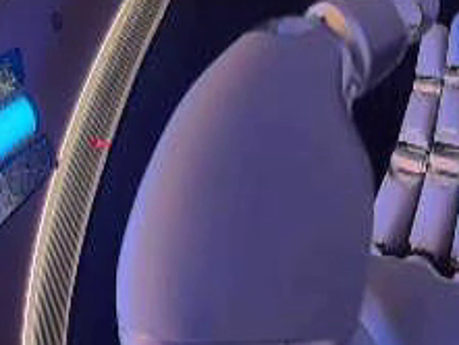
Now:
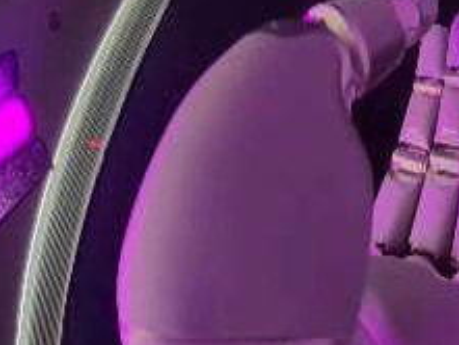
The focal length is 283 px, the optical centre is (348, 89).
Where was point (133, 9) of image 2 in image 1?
[135, 8]
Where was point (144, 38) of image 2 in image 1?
[146, 37]
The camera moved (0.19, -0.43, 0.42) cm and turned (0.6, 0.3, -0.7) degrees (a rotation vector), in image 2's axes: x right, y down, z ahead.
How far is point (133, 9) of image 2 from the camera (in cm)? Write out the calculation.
In image 1: (135, 8)
Lens distortion: too large to triangulate
Estimated depth ≈ 145.6 cm
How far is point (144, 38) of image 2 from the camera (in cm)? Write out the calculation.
In image 1: (146, 37)
Lens distortion: too large to triangulate
Estimated depth ≈ 150.4 cm
